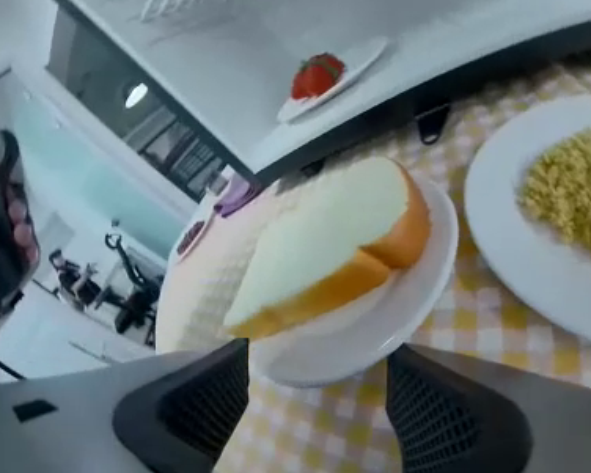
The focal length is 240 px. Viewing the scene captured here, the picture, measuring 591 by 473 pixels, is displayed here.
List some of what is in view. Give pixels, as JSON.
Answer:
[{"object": "white plate", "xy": [428, 288]}]

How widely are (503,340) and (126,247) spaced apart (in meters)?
2.975

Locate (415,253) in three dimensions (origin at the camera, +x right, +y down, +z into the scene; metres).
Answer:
(0.058, 0.009, 0.107)

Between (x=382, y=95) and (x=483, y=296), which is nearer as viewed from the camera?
(x=483, y=296)

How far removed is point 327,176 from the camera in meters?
0.255

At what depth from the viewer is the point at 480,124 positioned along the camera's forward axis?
144 millimetres

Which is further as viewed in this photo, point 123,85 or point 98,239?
point 123,85

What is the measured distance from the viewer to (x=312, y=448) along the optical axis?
104 mm

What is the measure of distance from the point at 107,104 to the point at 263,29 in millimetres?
4278

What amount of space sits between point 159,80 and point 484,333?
0.325m

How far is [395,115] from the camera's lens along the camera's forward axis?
0.601 feet

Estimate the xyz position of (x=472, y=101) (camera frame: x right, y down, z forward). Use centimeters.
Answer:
(15.4, -12.0, 16.0)

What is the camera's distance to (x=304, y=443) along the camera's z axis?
0.357ft

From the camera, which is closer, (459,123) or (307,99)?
(459,123)

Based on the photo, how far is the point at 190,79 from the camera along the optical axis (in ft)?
0.733

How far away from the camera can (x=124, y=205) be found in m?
1.725

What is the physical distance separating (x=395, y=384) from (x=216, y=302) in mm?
229

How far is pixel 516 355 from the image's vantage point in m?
0.069
